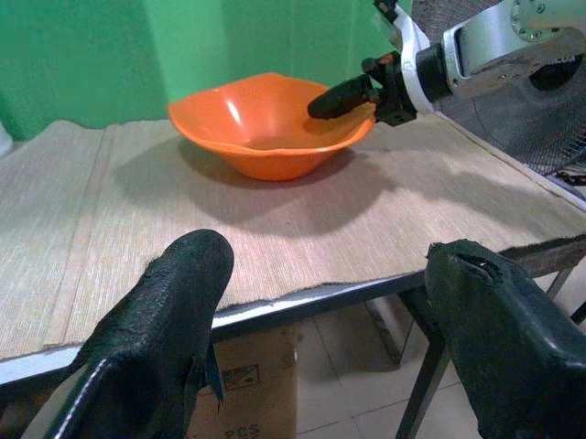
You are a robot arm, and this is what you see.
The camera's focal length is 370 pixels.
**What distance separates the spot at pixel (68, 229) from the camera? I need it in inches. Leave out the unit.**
12.2

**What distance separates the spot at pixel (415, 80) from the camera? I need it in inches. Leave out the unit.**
12.1

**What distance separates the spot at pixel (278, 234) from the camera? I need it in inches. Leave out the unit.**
12.1

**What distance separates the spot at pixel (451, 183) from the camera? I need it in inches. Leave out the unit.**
14.7

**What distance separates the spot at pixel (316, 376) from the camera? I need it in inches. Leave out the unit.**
34.2

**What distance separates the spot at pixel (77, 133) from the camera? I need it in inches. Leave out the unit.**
17.4

